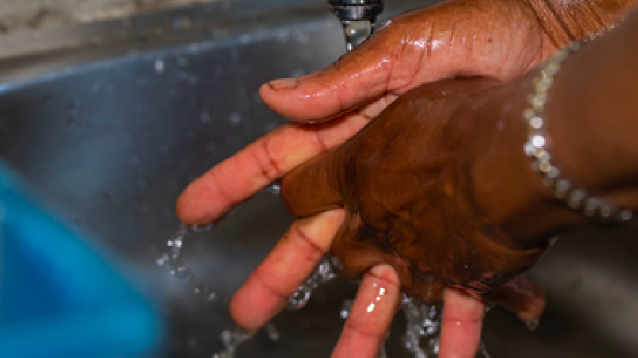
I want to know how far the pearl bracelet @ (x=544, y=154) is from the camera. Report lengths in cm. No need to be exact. About 41 centimetres from the camera.
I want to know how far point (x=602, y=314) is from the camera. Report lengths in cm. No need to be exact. About 73 centimetres from the camera.
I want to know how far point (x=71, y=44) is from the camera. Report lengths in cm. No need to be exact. About 67 centimetres from the camera.
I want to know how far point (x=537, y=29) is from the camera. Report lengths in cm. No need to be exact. About 55 centimetres from the camera.
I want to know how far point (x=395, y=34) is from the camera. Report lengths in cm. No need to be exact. About 51 centimetres from the camera.
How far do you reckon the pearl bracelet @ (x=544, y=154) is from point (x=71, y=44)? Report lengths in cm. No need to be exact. Just about 38 centimetres.
